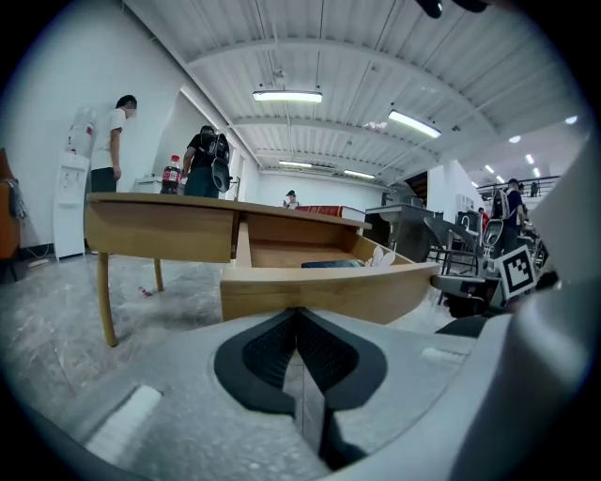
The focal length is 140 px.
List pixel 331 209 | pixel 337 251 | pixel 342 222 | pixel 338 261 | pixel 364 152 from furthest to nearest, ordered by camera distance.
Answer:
1. pixel 364 152
2. pixel 331 209
3. pixel 337 251
4. pixel 342 222
5. pixel 338 261

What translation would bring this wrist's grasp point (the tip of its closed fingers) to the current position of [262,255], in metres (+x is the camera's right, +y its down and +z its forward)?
(-0.084, -0.017, 0.196)

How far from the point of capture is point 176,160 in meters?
0.361

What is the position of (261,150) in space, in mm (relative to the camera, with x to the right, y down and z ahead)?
(-1254, -3102, 4469)

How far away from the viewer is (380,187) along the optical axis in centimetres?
514.4

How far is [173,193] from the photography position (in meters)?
0.374

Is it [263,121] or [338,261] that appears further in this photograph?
[263,121]

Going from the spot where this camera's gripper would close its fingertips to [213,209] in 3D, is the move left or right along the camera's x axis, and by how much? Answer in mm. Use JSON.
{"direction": "left", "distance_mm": 178}

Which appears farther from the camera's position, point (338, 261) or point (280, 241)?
point (280, 241)

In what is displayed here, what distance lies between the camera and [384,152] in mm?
3456

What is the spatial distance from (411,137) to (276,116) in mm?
3290

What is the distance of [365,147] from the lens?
345.1 cm

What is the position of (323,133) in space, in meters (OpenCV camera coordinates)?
(0.703, -2.809, 3.270)

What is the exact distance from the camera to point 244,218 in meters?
0.309

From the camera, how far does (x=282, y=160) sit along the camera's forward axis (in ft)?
15.670

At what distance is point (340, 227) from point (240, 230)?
0.340 meters

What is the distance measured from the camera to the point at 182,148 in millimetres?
1854

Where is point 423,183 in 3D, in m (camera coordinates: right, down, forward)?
(4.514, -1.965, 3.887)

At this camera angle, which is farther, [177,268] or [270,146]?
[270,146]

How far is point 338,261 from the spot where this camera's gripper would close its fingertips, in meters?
0.197

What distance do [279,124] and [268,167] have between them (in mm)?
2756

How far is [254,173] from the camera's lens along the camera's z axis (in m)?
5.147

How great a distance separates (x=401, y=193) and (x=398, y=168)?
138.1cm

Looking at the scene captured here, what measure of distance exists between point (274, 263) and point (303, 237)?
0.167 meters

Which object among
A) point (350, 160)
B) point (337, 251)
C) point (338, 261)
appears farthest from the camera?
point (350, 160)

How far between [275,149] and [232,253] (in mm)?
5220

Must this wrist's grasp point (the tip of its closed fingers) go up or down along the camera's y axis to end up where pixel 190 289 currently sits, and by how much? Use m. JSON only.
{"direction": "down", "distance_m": 0.232}
